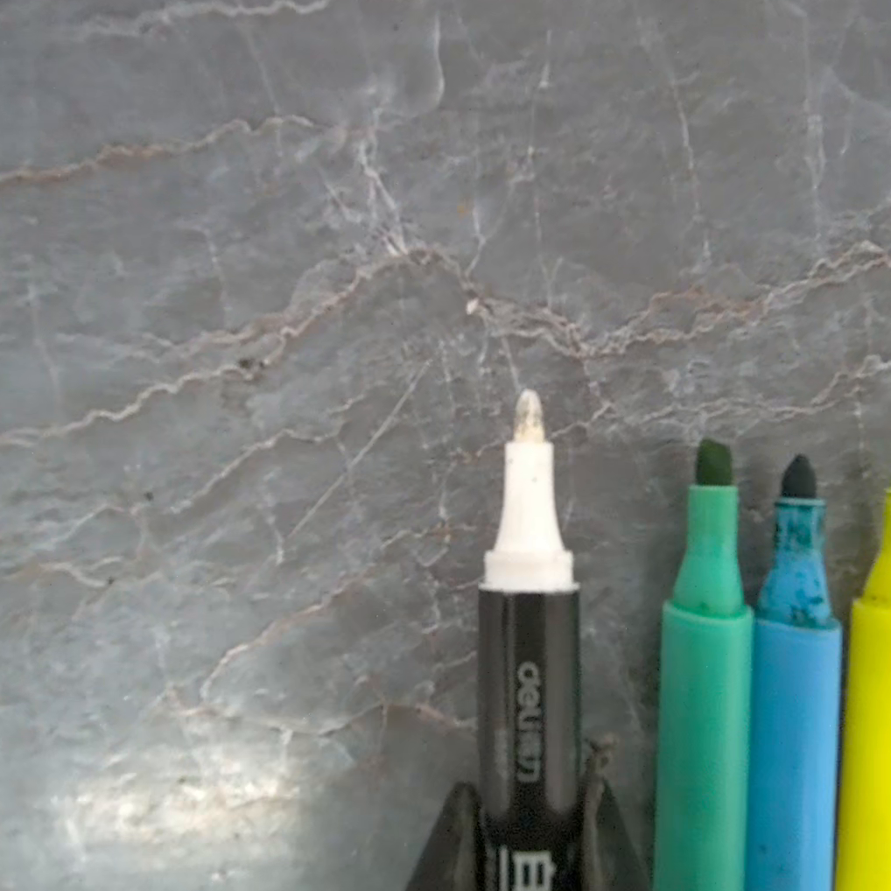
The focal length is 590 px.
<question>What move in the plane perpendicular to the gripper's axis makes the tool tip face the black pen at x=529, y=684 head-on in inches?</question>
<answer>0.1in to the right; 1.1in up</answer>
